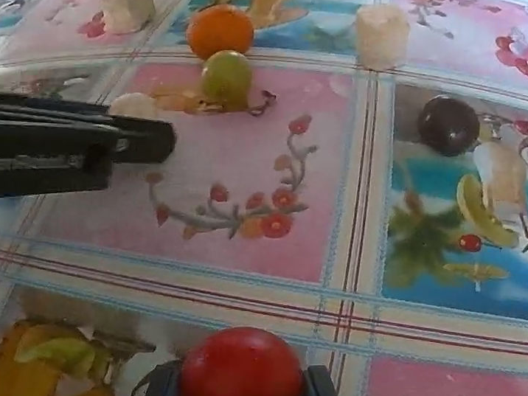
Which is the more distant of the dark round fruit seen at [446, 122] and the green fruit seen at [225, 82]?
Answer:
the green fruit
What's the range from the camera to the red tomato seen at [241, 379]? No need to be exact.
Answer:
about 0.11 m
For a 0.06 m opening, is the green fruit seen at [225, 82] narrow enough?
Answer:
yes
